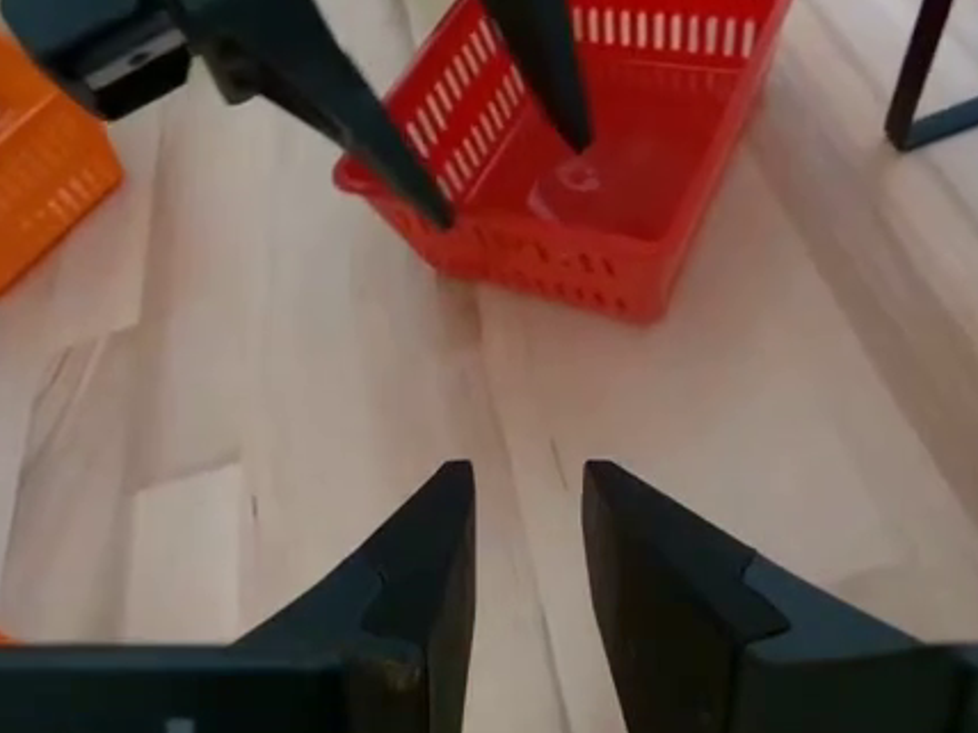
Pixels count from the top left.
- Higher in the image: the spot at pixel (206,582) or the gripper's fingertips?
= the gripper's fingertips
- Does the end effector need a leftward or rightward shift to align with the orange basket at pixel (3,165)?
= left
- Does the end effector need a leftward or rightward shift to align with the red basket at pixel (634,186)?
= right
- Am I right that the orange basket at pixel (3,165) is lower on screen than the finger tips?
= no
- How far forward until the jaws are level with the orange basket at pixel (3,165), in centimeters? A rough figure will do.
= 22
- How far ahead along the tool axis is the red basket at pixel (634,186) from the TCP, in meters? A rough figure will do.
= 0.19
